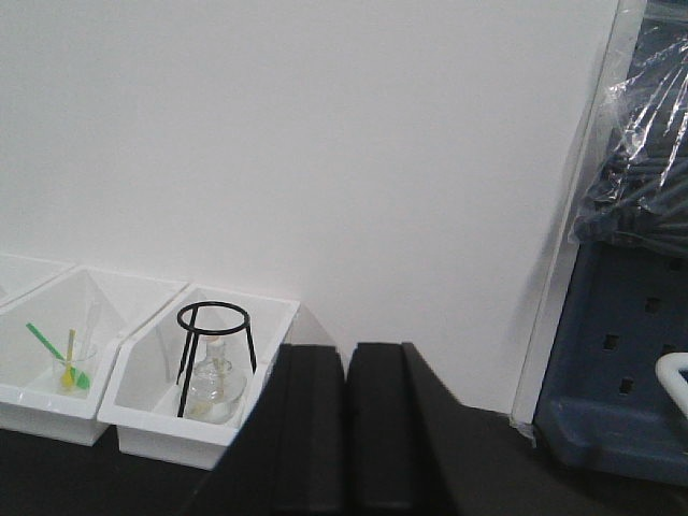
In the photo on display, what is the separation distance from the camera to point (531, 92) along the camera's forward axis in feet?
2.074

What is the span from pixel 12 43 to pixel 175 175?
0.260 m

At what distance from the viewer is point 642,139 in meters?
0.562

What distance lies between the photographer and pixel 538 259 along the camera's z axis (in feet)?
2.241

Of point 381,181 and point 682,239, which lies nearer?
point 682,239

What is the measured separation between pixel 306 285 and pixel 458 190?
23.8 centimetres

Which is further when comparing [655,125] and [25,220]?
[25,220]

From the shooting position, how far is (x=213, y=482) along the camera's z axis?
7.3 cm

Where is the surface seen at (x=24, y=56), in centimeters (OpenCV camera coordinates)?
(-40.5, -24.1, 67.9)

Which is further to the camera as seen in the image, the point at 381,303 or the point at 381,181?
the point at 381,303

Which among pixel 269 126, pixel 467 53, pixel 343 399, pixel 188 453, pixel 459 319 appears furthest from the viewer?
pixel 459 319

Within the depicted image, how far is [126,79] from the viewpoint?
674 millimetres

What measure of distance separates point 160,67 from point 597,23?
0.521m

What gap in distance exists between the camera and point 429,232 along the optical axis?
0.688 m

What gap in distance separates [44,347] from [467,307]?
540 mm

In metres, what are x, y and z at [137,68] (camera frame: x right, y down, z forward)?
(-0.257, -0.222, 0.669)

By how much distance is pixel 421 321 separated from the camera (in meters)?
0.723

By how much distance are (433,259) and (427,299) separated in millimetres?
57

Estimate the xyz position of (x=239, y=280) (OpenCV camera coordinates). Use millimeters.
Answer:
(-143, 49, 736)

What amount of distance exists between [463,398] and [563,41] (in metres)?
0.477

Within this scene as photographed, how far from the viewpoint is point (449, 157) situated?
0.661 m

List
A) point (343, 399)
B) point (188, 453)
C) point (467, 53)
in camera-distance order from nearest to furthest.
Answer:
point (343, 399)
point (188, 453)
point (467, 53)

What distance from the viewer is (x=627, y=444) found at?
2.055 ft
